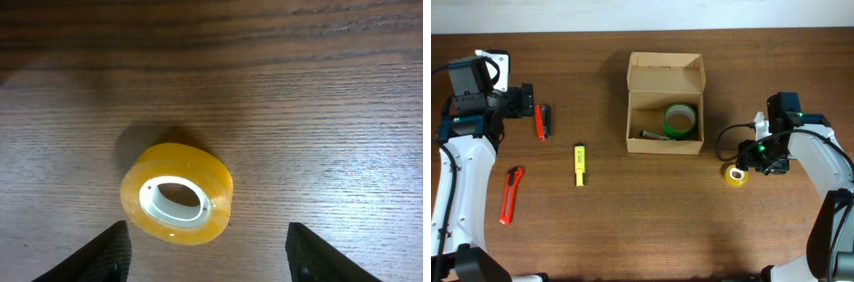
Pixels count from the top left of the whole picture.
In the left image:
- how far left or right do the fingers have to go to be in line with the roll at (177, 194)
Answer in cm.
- 1.9 centimeters left
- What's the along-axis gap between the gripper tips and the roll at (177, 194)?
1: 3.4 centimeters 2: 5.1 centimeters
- 2: 5.1 centimeters
